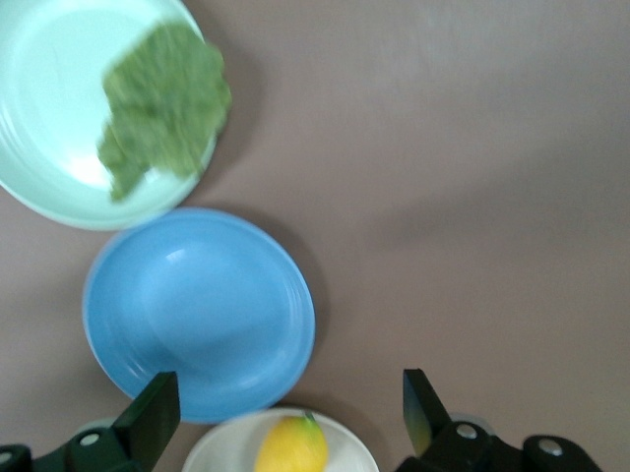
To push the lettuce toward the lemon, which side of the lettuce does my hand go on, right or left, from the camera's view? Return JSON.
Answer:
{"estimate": "left"}
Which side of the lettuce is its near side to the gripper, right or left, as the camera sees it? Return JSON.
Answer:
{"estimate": "right"}
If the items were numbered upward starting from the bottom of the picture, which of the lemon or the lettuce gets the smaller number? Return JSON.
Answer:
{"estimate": "the lemon"}
